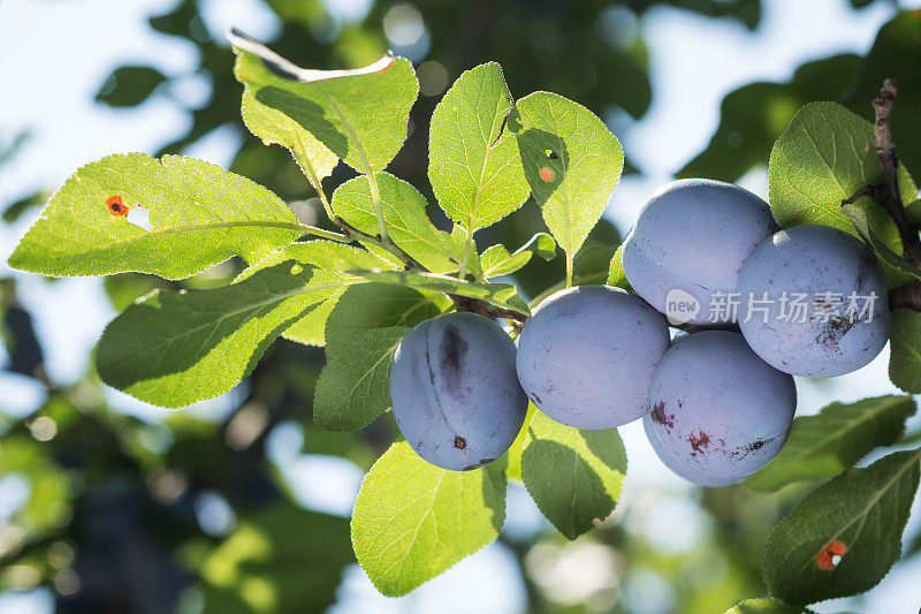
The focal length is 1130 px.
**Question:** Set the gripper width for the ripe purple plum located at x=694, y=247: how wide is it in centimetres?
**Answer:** 3.6 centimetres.

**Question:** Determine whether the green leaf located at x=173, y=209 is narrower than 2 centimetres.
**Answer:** No.

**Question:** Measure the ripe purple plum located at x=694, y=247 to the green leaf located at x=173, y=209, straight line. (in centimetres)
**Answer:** 13.0 centimetres.

